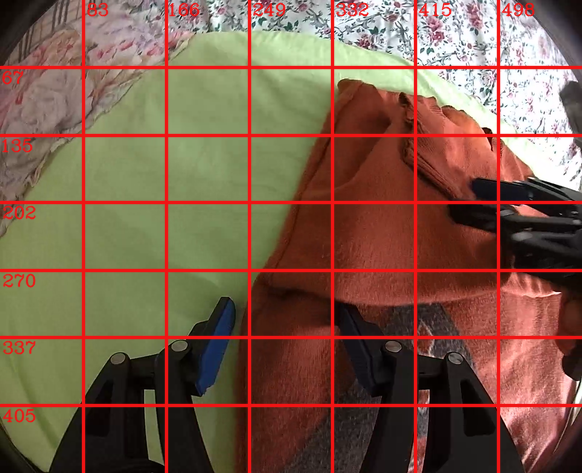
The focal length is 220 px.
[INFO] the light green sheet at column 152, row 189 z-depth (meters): 0.147
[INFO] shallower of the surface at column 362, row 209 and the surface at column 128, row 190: surface at column 362, row 209
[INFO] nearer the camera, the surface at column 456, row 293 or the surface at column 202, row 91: surface at column 456, row 293
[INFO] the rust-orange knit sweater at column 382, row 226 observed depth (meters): 0.111
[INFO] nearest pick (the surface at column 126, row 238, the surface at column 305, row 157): surface at column 126, row 238
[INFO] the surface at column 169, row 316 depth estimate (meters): 0.110
